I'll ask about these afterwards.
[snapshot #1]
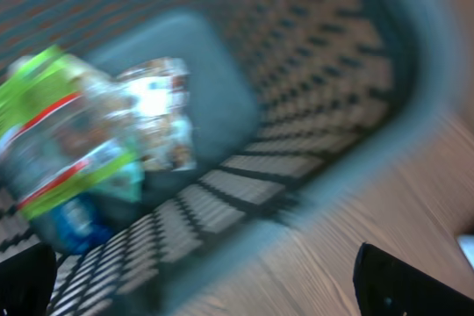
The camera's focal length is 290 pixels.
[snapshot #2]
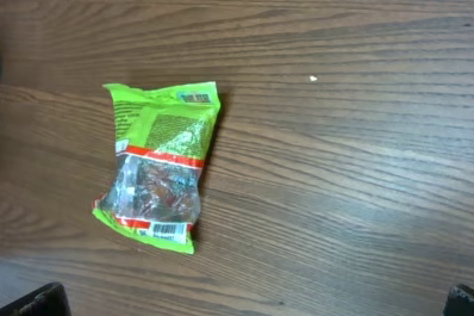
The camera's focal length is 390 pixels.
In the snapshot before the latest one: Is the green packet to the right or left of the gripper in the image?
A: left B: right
A
